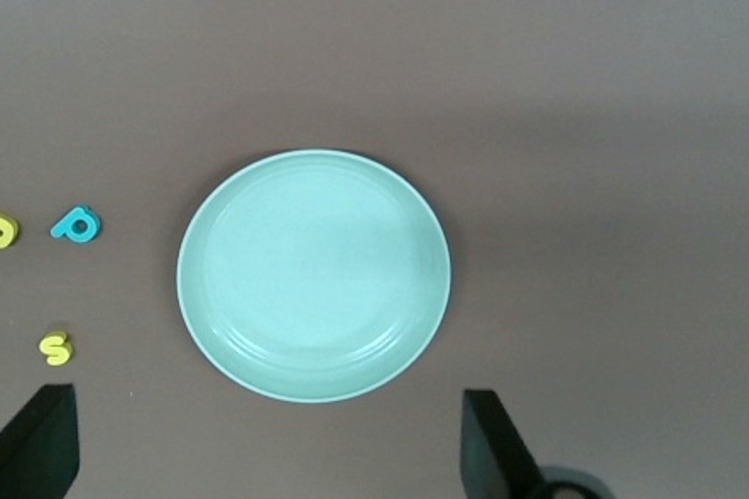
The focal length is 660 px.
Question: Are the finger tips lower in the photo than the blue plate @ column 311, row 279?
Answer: yes

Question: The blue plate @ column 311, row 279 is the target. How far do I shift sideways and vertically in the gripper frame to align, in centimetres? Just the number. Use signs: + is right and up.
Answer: [1, -7]

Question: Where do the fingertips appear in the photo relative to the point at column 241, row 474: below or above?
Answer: above

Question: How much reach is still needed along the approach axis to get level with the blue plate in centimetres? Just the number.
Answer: 33

